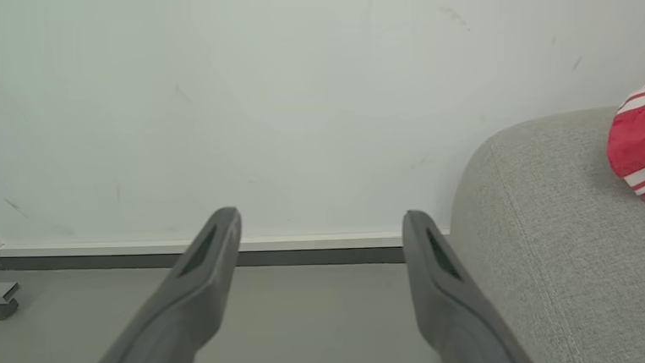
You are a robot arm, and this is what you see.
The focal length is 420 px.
pixel (x=611, y=50) camera range:
547 mm.
pixel (x=432, y=147) depth:
666 mm.
direct distance pixel (x=132, y=117)–pixel (x=342, y=360):
542 mm.
distance pixel (x=588, y=239) to pixel (x=611, y=50):
393 mm.
depth reading for pixel (x=342, y=360):
637 mm.
pixel (x=619, y=80) vs pixel (x=132, y=117) closest:
Pixel (x=619, y=80).
measured distance pixel (x=619, y=80) to pixel (x=432, y=147):
272 mm.
